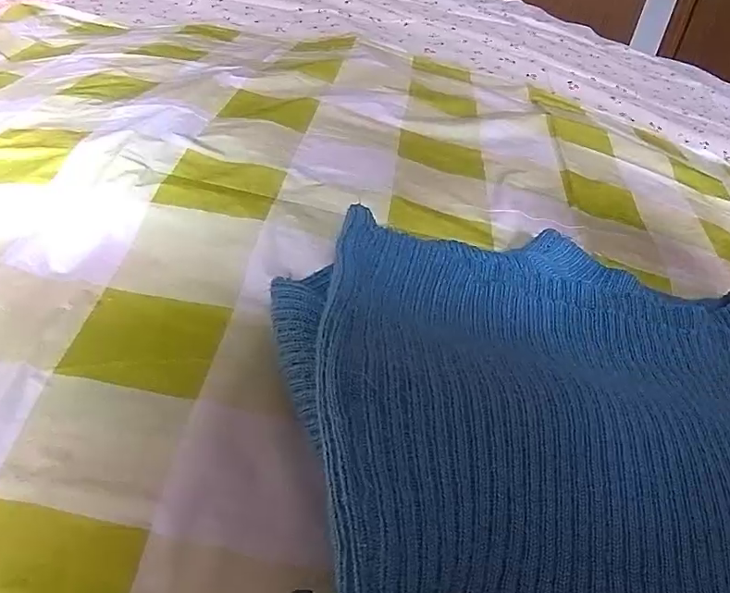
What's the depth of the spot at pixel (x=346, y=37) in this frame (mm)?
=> 646 mm.
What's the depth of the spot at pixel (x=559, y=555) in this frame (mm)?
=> 160 mm.
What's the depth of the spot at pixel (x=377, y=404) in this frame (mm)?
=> 188 mm.
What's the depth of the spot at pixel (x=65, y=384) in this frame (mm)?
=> 225 mm.
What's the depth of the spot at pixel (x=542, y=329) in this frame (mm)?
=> 261 mm.
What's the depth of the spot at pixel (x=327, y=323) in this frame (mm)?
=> 219 mm.
